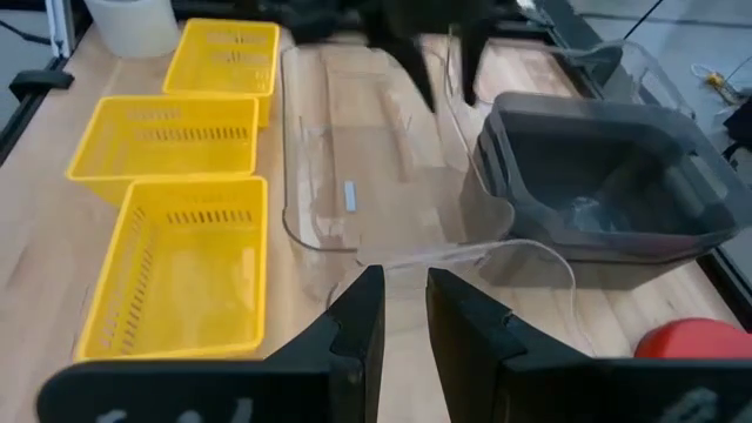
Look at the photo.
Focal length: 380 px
Q1. From this vantage point, how far off is the dark grey basket seen at (599, 176)?
A. 8.4 in
B. 16.8 in
C. 4.2 in
D. 33.4 in
A1. B. 16.8 in

Q2. How big is the sideways gap from the hand to the dark grey basket seen at (599, 176), and which way?
A. left by 9.6 in
B. right by 9.6 in
A2. B. right by 9.6 in

